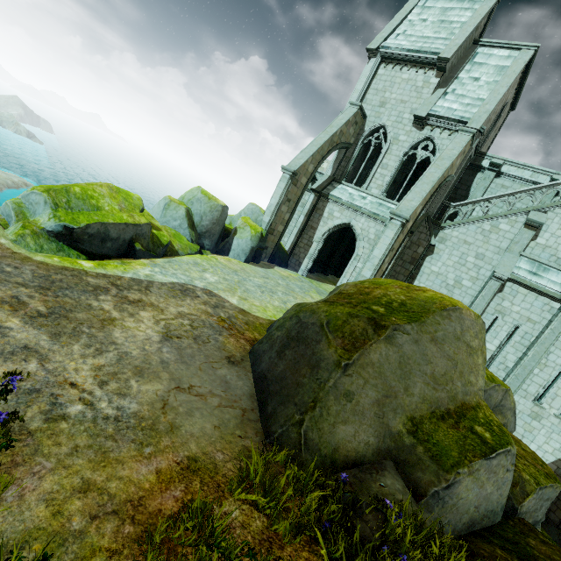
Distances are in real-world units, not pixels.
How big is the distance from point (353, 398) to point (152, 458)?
3.23m

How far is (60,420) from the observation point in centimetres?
330

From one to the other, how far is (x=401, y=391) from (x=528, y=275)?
13964 millimetres

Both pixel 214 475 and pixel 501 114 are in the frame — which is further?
pixel 501 114

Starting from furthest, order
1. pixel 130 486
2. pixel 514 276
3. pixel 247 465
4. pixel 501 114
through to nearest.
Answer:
pixel 501 114, pixel 514 276, pixel 247 465, pixel 130 486

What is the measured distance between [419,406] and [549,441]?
14.4 m

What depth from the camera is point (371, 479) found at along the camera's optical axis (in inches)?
171

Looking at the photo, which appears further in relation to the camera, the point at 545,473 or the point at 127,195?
the point at 127,195

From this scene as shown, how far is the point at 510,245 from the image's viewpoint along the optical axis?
15.3m

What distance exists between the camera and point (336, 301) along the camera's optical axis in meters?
6.82

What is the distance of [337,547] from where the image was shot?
2.95 meters

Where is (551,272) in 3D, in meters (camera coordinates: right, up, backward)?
(13.88, 0.43, -14.35)

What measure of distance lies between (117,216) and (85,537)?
8.27 meters

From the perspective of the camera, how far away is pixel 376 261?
45.2 ft

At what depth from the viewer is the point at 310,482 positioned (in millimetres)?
3814

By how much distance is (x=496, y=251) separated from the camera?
52.4 feet

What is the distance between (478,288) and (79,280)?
1887 centimetres

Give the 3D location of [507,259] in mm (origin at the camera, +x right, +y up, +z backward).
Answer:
(12168, 1106, -15062)

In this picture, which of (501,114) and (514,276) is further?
(501,114)

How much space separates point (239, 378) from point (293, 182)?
13.7 m

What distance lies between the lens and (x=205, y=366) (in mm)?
5551

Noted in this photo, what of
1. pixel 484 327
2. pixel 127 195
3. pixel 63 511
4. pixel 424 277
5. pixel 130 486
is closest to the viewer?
pixel 63 511

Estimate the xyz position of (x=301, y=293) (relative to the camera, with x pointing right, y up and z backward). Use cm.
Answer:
(112, -69, -1522)
